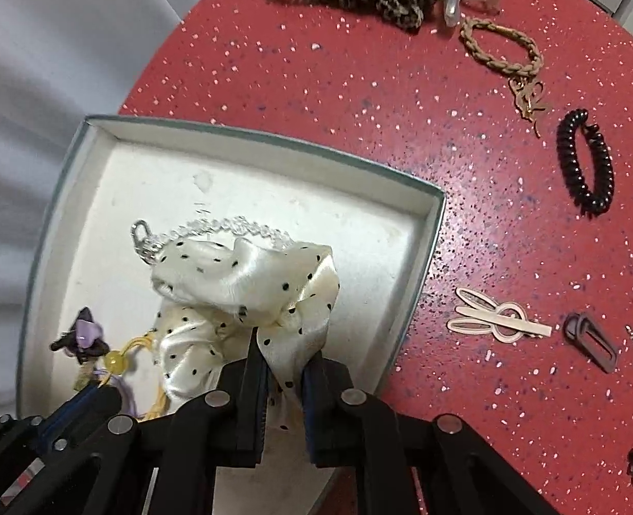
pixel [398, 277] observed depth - 5.5 inches.
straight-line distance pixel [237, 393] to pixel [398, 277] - 3.4 inches.
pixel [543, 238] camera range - 5.2 inches.
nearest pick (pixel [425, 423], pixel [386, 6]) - Pixel [425, 423].
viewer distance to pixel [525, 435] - 4.8 inches.
